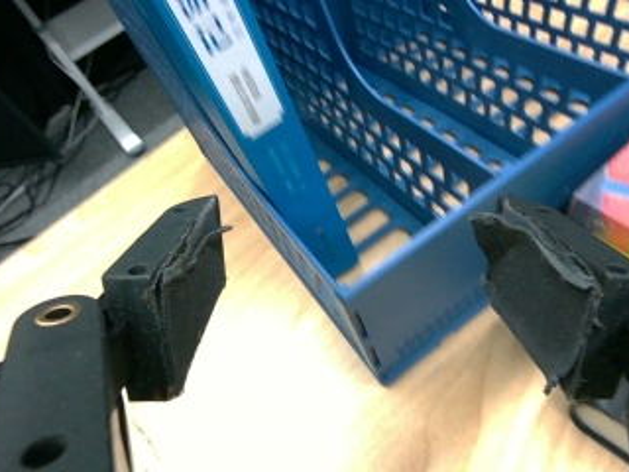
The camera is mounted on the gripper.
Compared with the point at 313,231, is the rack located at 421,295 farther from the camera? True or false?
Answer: False.
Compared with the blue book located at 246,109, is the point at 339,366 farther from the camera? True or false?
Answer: True.
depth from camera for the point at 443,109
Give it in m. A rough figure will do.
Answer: 0.32 meters.
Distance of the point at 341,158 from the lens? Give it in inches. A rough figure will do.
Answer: 13 inches.
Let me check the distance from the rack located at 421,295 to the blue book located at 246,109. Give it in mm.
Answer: 108 millimeters.
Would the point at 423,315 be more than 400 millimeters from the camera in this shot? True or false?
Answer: False.
